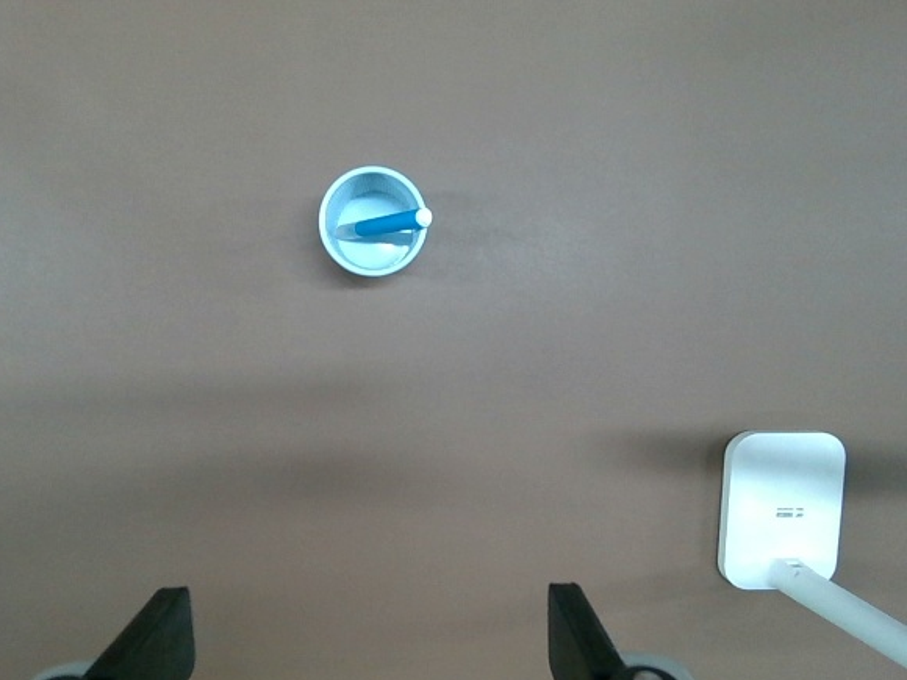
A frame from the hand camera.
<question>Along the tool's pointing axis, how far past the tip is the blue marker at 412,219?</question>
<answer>Close to 13.7 in.</answer>
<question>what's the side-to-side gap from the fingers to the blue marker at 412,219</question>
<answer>Best guess: 0.6 in to the right.</answer>
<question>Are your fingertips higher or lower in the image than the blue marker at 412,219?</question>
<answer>The fingertips are lower in the image.</answer>
